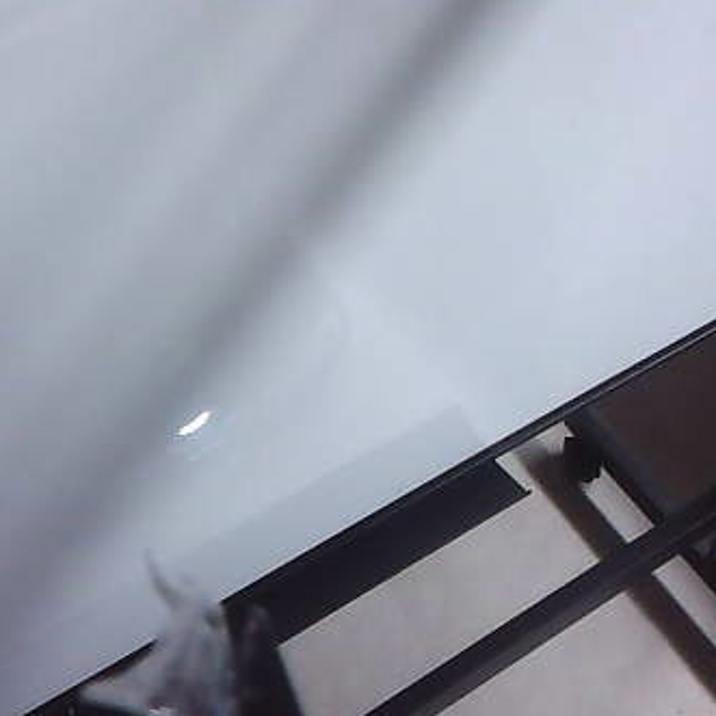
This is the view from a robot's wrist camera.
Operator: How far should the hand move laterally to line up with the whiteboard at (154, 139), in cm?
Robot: 4.9 to the left
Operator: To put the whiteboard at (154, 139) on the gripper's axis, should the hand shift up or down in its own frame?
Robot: down
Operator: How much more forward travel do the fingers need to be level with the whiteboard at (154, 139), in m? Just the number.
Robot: 0.238
